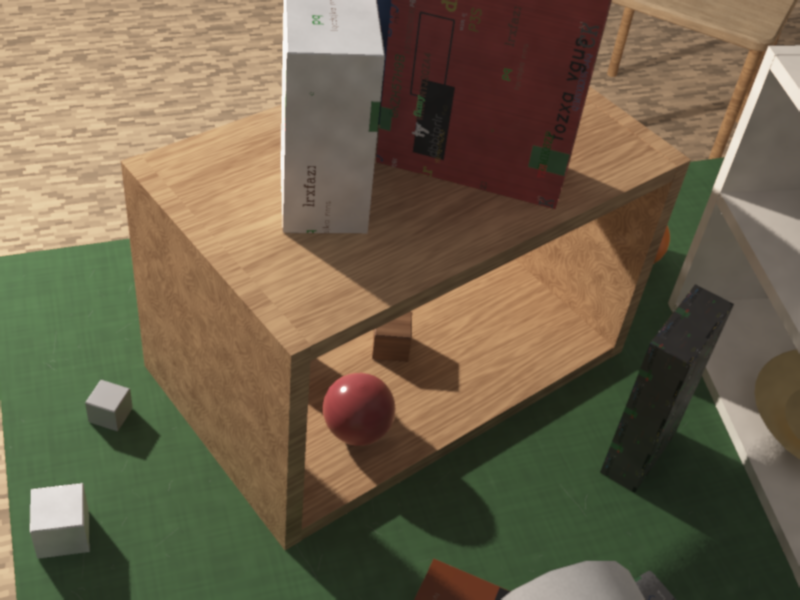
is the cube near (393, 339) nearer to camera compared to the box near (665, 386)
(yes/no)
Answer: No
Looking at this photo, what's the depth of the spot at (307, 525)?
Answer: Approximately 93.6 centimeters
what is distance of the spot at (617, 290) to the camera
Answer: Approximately 107.8 centimeters
